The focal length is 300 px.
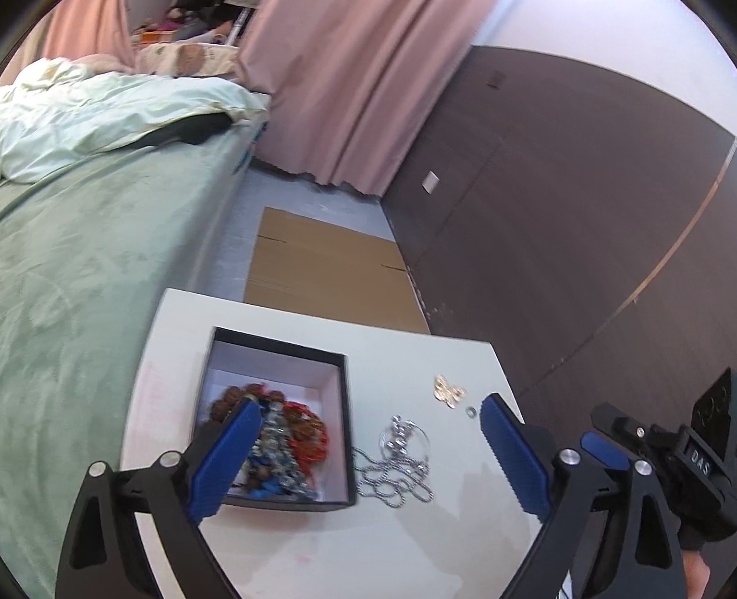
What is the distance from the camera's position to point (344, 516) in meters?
0.186

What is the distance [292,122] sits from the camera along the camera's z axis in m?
1.280

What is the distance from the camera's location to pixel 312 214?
137.0cm

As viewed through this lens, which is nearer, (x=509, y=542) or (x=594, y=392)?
(x=509, y=542)

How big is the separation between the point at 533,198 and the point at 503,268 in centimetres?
24.8

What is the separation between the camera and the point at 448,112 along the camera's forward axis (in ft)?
4.162

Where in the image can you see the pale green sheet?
(82, 284)

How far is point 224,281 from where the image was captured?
86.9 centimetres

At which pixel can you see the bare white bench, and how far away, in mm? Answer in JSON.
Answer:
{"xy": [420, 551], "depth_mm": 180}

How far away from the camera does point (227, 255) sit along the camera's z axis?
37.24 inches

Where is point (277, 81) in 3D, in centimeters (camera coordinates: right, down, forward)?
(-45.0, -109.0, 112.9)

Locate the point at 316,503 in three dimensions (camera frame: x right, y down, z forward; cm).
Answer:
(-3.1, 11.7, 14.0)

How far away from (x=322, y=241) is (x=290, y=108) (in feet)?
2.461

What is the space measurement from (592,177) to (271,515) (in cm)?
94.3

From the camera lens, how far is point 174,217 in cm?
34.2

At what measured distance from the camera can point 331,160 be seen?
1.454 m

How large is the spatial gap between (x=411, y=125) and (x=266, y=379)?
5.159 feet

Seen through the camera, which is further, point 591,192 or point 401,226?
point 401,226

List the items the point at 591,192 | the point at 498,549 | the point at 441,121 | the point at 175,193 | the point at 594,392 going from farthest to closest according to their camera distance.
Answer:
the point at 441,121 → the point at 591,192 → the point at 594,392 → the point at 175,193 → the point at 498,549
